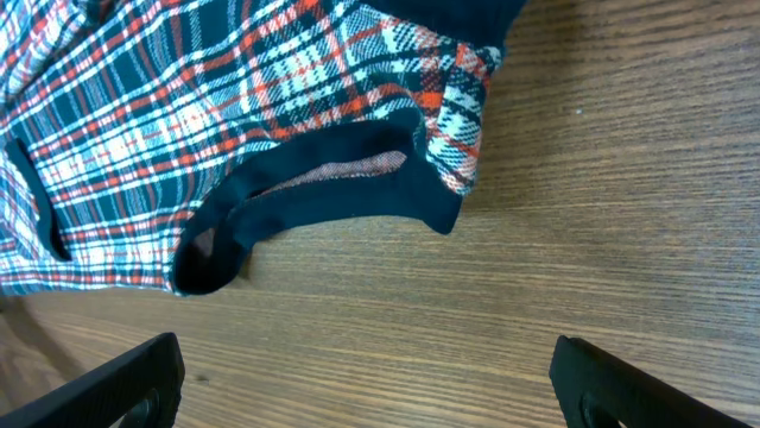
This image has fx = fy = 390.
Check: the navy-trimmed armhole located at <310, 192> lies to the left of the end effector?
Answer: Yes
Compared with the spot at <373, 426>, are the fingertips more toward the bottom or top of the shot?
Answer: Top
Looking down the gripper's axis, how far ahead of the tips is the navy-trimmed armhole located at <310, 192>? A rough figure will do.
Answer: ~4in
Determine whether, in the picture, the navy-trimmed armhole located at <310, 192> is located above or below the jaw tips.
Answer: Above
